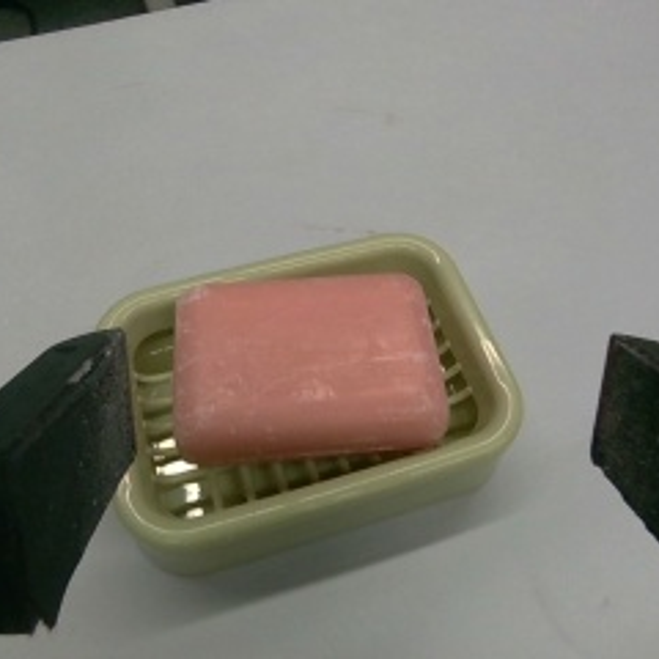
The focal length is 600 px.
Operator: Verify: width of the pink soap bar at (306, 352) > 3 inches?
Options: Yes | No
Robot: No
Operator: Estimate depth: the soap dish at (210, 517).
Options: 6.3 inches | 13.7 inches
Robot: 6.3 inches
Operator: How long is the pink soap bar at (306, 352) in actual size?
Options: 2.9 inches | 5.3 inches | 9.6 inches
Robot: 2.9 inches
